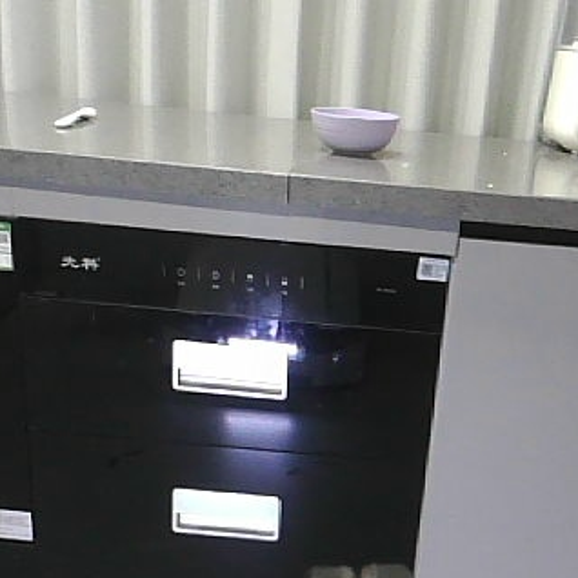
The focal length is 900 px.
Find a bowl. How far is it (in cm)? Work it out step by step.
Position in the image: (351, 131)
Edge pixels: (317, 130), (393, 130)
Apparent size = 393 - 317 = 76 px
True size ≈ 11.2 cm
Depth = focal length × true size / apparent size = 900 × 11.2 / 76 = 132.6 cm
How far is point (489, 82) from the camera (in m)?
1.71
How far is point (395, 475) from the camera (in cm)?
134.6
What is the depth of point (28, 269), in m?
1.24
